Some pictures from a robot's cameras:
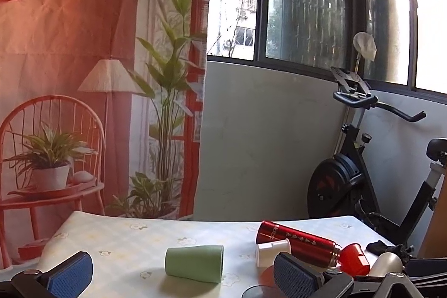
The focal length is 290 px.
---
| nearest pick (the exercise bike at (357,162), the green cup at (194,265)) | the green cup |
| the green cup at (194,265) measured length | 106 millimetres |
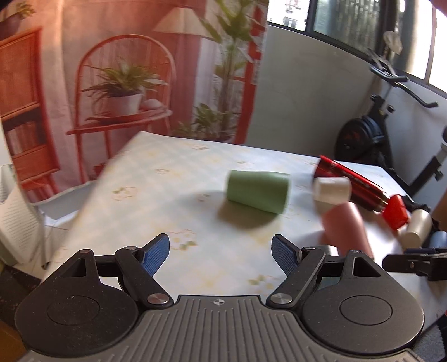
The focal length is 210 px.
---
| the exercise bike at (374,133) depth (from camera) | 1003 millimetres |
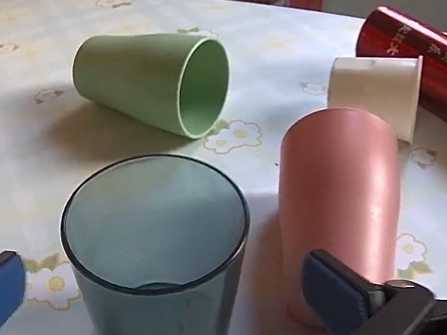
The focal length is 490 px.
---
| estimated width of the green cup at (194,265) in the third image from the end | 64 millimetres |
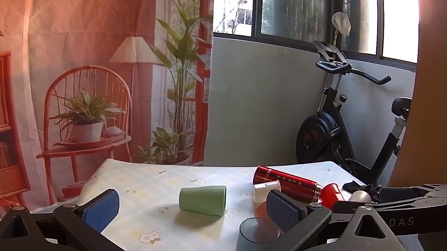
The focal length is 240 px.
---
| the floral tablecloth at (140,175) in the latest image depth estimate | 685 millimetres |
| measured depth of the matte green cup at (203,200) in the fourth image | 504 millimetres |
